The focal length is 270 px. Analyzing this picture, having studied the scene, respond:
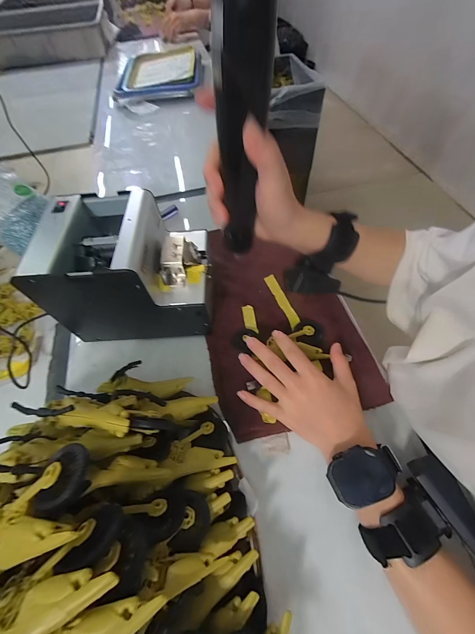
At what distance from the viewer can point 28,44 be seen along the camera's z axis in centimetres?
95.2

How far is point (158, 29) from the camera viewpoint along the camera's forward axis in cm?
108.5

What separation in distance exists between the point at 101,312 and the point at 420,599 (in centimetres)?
39.3

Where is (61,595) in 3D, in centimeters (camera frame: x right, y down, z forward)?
(-8.6, 13.6, 13.1)

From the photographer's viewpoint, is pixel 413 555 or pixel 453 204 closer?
pixel 413 555

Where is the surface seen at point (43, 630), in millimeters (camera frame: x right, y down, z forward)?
(-91, 147, 126)

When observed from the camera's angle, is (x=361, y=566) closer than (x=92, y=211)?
Yes

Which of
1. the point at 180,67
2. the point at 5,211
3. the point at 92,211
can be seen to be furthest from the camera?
the point at 180,67

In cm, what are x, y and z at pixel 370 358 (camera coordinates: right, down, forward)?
(16.7, 5.3, 33.8)

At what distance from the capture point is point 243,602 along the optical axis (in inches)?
7.98

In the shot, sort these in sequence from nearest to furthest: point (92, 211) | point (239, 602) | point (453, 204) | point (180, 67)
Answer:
point (239, 602) → point (92, 211) → point (180, 67) → point (453, 204)

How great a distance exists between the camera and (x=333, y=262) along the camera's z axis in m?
0.307

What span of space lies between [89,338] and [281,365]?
260 millimetres

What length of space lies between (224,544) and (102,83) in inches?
48.63

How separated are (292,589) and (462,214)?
1.924 m

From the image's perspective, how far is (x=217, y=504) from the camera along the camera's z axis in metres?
0.230

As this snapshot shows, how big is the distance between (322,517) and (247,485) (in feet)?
0.271

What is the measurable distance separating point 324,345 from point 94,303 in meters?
0.285

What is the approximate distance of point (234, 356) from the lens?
34.4 cm

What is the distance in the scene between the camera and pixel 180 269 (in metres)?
0.318

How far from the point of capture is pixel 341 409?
277 mm

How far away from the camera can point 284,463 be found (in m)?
0.290

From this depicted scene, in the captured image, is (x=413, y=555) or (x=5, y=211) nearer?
(x=413, y=555)
